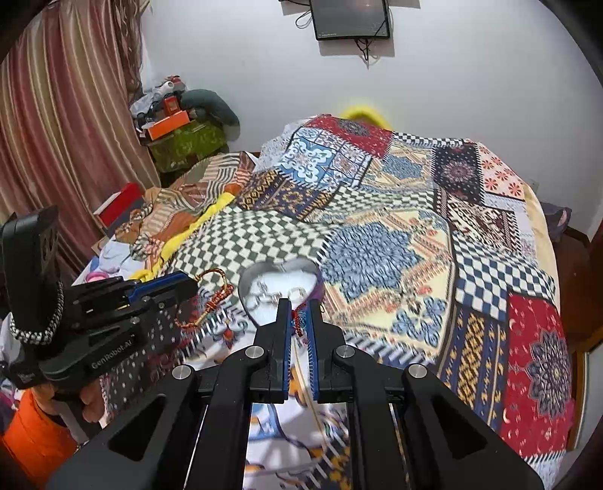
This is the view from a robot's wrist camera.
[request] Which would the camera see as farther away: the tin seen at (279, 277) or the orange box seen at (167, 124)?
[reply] orange box
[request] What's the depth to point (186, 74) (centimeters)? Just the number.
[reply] 131.0
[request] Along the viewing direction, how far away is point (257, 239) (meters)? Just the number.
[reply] 0.363
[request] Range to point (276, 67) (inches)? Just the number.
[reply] 44.2
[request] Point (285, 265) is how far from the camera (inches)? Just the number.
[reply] 11.5
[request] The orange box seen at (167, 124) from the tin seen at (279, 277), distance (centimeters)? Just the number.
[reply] 144.1
